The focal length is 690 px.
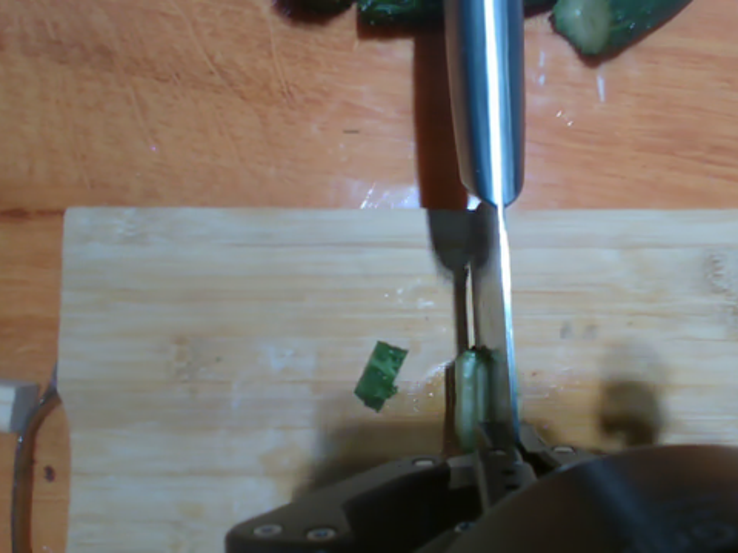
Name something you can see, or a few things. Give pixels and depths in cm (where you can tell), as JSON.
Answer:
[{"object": "shreds", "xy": [380, 375], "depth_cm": 28.9}, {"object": "blade", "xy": [488, 331]}, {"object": "cucumber", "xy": [472, 395]}]

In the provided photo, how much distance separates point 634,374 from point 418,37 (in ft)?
0.577

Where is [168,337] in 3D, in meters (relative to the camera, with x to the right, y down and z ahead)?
(-0.084, 0.026, 0.295)

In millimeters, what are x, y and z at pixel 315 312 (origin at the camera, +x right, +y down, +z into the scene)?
(-22, 15, 293)

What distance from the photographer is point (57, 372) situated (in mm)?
302

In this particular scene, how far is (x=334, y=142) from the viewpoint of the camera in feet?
1.034

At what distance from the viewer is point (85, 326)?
298 mm

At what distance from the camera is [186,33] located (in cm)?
32.3

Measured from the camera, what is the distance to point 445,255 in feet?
0.960

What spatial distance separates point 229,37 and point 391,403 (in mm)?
181

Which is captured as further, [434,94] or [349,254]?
[434,94]

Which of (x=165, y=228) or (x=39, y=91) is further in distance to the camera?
(x=39, y=91)

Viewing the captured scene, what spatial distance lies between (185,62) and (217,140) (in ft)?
0.130

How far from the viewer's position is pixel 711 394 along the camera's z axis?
0.284 metres

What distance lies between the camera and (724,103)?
0.309 meters

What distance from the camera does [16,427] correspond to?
0.299 metres

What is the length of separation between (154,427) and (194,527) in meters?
0.044
